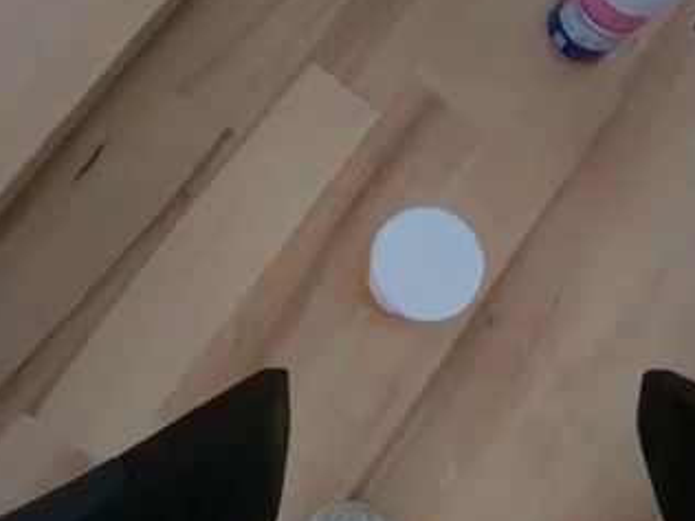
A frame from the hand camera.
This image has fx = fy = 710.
Question: What does the white cap at 427,251 measure across? Tell me briefly.
Answer: Something like 4.4 centimetres.

Question: What is the depth value of the white cap at 427,251? Tell me briefly.
Answer: About 27.8 centimetres.

